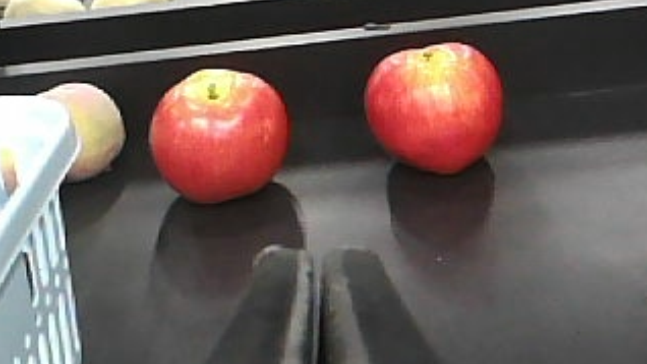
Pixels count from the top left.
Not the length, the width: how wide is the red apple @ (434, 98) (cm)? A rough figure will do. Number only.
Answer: 10
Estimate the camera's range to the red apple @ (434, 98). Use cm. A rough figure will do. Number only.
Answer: 69
